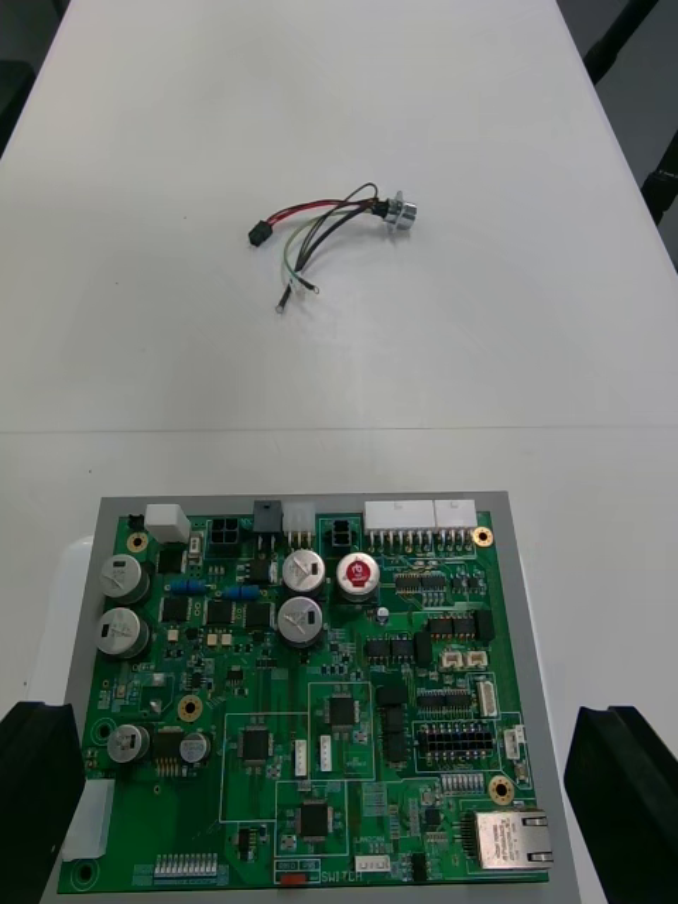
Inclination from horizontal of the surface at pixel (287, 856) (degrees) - 1°
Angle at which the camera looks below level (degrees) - 60°
